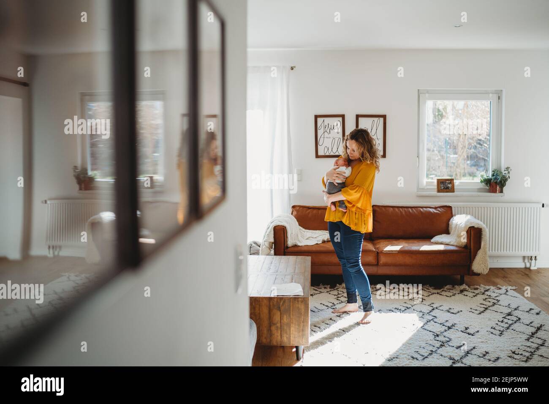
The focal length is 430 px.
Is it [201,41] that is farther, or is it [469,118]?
[469,118]

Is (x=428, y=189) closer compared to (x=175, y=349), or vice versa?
(x=175, y=349)

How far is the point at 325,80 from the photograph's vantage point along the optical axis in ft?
17.0

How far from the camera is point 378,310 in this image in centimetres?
367

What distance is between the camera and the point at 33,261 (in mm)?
369

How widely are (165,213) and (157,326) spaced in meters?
0.18

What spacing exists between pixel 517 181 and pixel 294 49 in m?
3.12

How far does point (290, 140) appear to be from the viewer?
5.14m

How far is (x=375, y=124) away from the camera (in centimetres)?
519

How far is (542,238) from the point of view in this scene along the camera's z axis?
17.1 feet

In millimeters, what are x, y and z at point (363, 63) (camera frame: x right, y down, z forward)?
(1063, -1653, 5156)

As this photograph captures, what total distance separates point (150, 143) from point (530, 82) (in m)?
5.72

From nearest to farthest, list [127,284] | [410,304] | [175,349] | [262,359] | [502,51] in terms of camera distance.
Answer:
[127,284]
[175,349]
[262,359]
[410,304]
[502,51]

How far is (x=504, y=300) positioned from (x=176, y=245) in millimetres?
4029

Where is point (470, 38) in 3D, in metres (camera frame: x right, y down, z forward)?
(2.10, -1.75, 4.62)

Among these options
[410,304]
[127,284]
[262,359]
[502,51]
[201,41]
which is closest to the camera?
[127,284]

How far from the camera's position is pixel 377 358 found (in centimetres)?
278

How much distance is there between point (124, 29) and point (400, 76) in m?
5.10

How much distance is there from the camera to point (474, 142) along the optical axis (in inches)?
209

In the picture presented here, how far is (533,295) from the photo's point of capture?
4145mm

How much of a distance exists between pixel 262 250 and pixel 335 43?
8.08 ft

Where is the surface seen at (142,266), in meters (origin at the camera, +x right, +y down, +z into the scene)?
(-0.17, 0.09, 0.57)

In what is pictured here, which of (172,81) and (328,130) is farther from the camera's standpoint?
(328,130)
